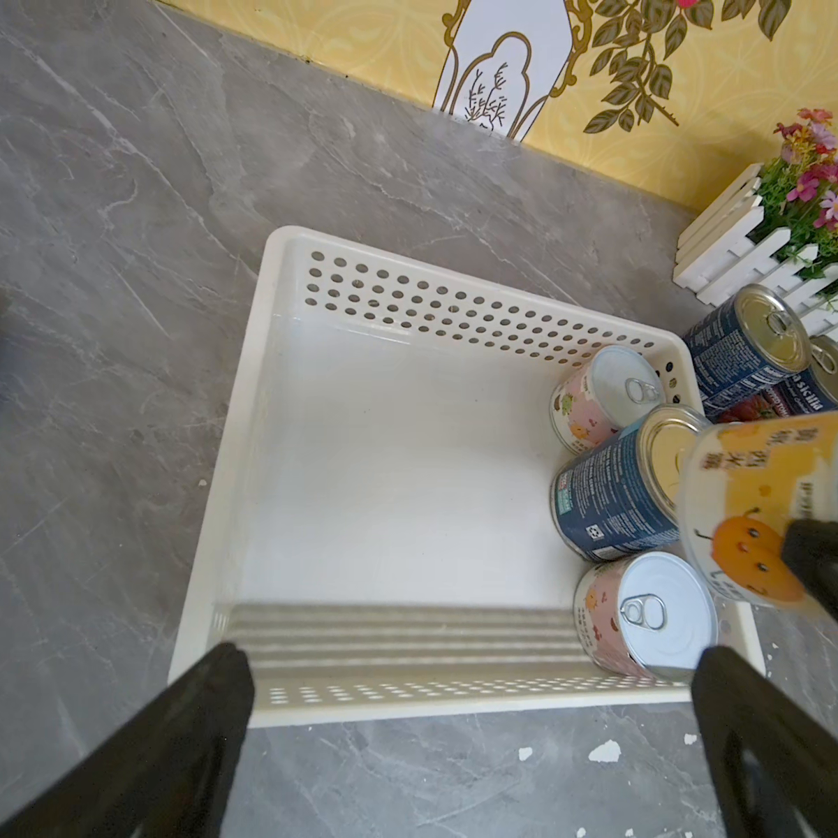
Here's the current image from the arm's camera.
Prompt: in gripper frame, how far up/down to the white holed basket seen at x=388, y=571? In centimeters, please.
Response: For the arm to point straight at the white holed basket seen at x=388, y=571, its up/down shift in the tool frame is 15.0 cm down.

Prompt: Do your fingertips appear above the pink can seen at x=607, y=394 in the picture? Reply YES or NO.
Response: NO.

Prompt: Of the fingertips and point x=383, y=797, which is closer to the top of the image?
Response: The fingertips are closer to the top edge than point x=383, y=797.

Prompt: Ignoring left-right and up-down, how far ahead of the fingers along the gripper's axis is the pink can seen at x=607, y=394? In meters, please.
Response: 0.278 m.

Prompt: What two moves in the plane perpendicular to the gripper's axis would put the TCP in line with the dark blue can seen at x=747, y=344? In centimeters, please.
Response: To center the dark blue can seen at x=747, y=344 on the tool axis, the gripper moves 24.2 cm to the right and 4.8 cm down.

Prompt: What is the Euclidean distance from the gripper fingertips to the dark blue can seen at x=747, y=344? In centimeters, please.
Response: The dark blue can seen at x=747, y=344 is 40.1 cm away.

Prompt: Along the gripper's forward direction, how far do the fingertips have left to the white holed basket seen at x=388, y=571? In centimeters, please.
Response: About 17.5 cm, forward only.

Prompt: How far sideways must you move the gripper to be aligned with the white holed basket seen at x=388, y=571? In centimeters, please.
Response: Close to 5.1 cm to the left.

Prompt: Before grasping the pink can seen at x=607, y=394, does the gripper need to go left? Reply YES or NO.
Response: NO

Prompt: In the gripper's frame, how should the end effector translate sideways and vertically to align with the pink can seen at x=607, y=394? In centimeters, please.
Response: In the gripper's own frame, pointing the fingers straight at the pink can seen at x=607, y=394 calls for a shift of 11.6 cm to the right and 7.4 cm down.

